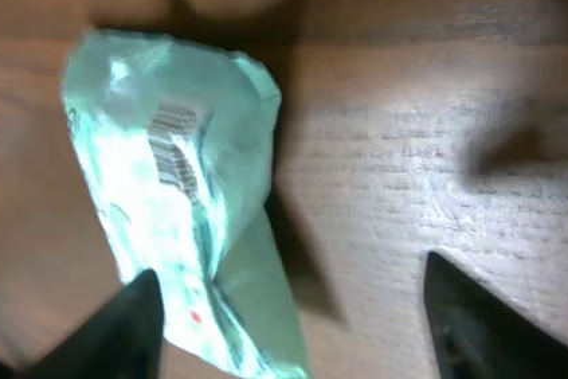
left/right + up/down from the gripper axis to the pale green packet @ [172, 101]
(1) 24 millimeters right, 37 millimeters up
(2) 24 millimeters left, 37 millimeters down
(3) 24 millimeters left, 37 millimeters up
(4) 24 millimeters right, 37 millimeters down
3
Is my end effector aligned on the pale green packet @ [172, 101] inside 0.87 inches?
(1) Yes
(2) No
2
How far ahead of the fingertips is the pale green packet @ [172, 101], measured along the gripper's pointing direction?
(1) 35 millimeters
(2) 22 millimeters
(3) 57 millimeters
2
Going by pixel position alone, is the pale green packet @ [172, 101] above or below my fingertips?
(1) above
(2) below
1
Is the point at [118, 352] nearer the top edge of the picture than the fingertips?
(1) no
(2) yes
1
